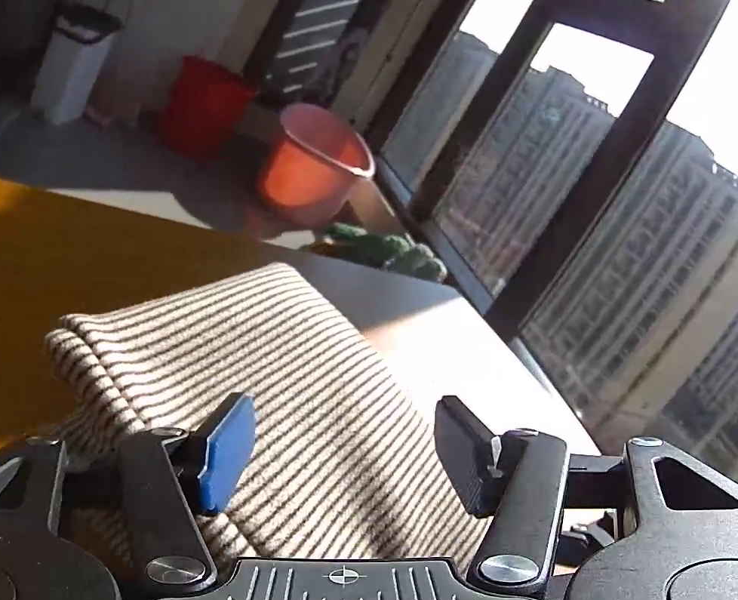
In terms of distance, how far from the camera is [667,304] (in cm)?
119.3

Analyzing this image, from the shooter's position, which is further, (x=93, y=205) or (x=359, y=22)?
(x=359, y=22)

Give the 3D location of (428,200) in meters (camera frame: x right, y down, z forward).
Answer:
(0.220, -0.360, 2.045)

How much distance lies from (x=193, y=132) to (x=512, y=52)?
120.4cm

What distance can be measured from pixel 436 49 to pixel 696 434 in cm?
191.9

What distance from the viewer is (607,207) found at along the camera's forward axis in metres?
1.35

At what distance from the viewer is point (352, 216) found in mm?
2247

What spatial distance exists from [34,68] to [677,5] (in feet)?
6.67

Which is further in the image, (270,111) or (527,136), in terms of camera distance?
(270,111)

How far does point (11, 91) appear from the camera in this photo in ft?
5.09

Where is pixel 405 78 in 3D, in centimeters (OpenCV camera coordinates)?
(17.2, -98.8, 242.1)

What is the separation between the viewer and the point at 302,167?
1.93 meters

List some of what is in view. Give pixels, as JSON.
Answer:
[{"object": "garment", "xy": [264, 367]}, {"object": "large window", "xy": [678, 147]}]

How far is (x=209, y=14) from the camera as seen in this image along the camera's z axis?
2.02 meters

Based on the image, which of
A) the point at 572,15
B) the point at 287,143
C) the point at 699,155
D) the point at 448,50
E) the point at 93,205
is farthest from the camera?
the point at 448,50

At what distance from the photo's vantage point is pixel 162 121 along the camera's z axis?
6.593 ft

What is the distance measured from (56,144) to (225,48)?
3.004ft

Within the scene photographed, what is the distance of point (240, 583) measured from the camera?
61mm
